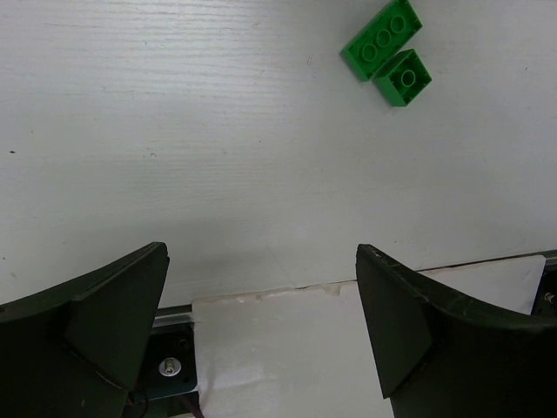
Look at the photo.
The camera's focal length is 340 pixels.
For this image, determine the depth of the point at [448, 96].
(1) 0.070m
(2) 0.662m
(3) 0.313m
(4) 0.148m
3

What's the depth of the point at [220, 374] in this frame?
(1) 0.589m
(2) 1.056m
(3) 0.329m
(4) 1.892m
3

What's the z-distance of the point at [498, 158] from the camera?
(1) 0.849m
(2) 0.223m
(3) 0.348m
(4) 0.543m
3

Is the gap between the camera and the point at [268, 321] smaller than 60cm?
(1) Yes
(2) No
1

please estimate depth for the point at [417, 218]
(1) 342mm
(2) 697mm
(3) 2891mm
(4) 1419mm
1

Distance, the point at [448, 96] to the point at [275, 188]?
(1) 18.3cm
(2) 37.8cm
1

